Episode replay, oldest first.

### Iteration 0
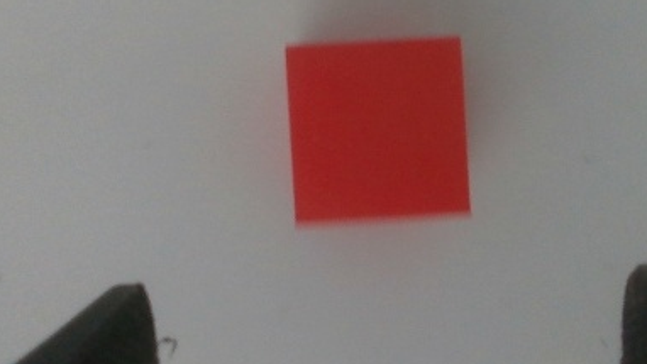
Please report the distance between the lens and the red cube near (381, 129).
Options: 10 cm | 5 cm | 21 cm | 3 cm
21 cm

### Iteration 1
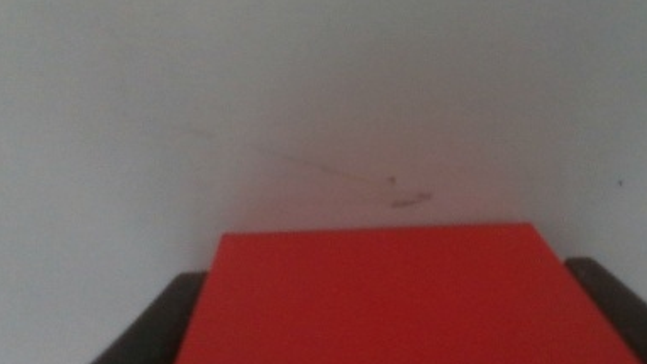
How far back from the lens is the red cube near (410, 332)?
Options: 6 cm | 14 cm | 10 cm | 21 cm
10 cm
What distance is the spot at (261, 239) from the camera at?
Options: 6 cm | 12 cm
12 cm
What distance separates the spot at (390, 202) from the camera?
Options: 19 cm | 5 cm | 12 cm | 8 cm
12 cm

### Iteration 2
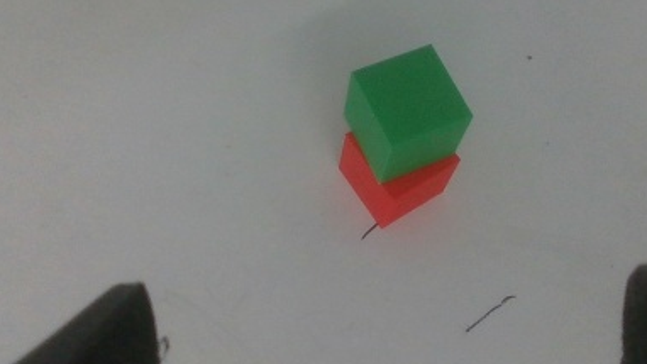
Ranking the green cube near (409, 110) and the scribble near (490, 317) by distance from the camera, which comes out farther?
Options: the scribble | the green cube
the scribble

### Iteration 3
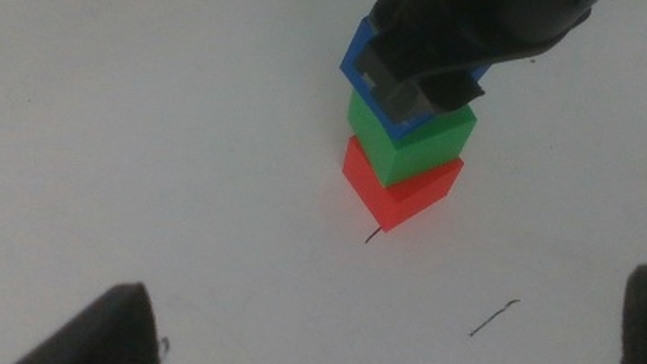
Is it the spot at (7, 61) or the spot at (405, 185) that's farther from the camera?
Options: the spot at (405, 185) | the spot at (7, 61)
the spot at (7, 61)
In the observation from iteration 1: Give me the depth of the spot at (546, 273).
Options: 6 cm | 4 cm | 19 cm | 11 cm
11 cm

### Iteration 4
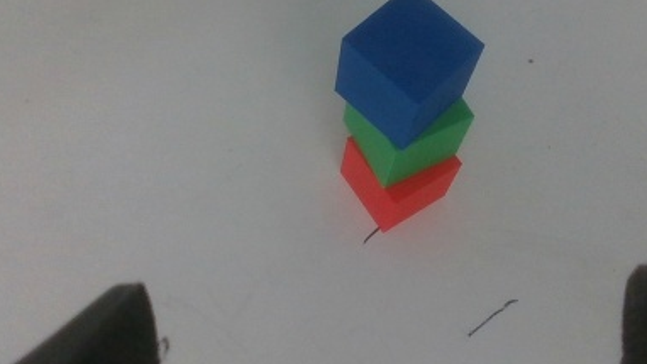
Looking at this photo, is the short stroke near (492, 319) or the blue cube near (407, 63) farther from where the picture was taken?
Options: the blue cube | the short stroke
the short stroke
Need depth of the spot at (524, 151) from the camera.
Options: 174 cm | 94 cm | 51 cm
51 cm
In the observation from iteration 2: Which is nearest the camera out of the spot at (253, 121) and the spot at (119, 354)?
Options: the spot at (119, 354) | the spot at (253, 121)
the spot at (119, 354)
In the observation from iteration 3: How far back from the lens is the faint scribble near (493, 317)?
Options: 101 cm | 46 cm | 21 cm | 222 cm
46 cm
